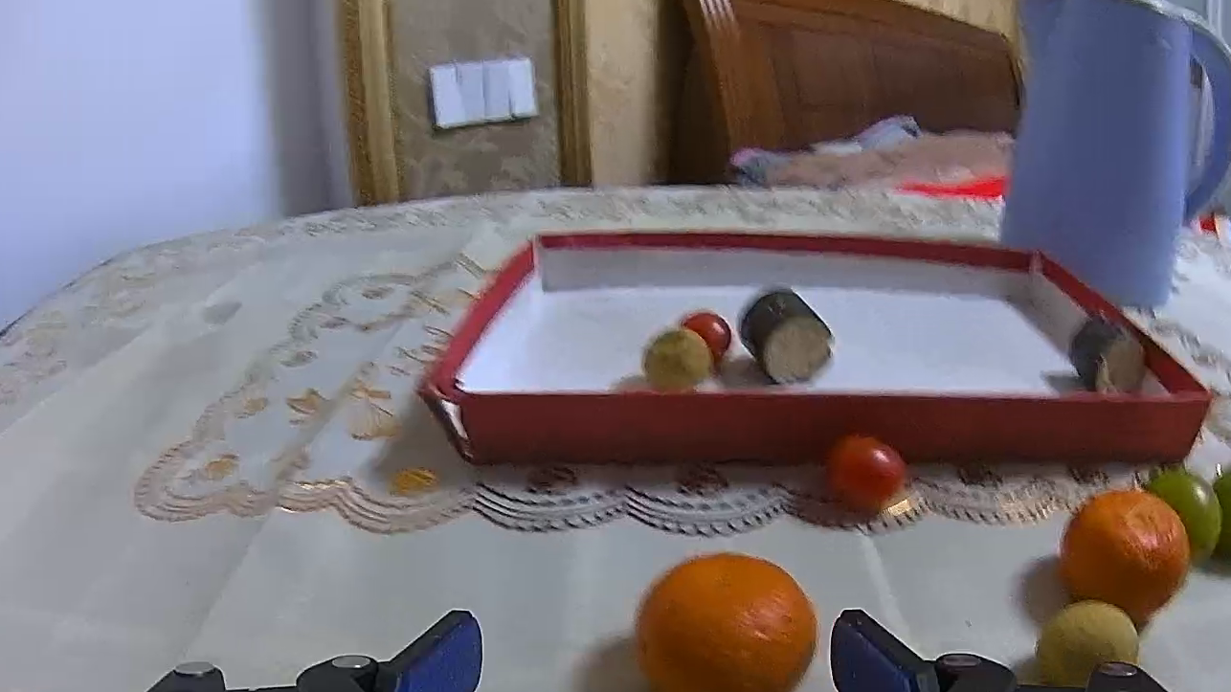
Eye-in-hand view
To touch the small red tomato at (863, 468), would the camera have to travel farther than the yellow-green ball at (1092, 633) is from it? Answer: yes
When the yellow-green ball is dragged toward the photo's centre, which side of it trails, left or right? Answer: right
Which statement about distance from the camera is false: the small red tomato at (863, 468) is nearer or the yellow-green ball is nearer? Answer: the small red tomato is nearer
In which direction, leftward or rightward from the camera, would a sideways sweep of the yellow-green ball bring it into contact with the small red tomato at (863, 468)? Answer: leftward
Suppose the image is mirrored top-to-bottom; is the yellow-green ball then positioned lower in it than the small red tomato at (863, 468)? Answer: no
